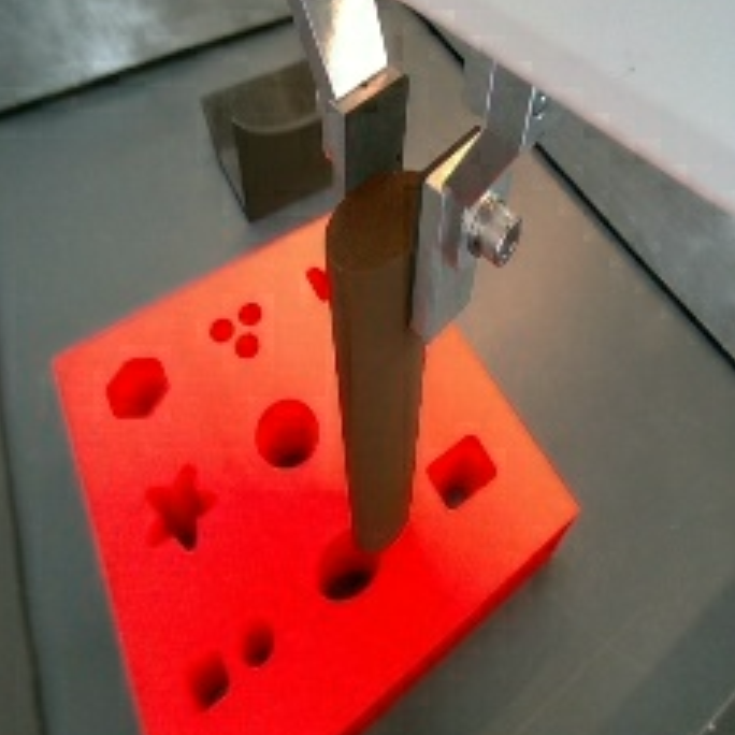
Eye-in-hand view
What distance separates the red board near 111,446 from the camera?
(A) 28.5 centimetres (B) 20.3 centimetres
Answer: A
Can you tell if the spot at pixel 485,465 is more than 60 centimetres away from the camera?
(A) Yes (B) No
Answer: B
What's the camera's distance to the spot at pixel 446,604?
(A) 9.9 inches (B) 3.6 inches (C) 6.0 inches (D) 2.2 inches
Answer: A
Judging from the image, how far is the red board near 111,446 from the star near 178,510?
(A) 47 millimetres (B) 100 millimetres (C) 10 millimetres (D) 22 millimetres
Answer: A
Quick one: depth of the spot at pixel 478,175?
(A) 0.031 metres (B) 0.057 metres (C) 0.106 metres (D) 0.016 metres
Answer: C
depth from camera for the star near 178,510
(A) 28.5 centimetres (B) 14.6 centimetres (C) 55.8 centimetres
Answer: A
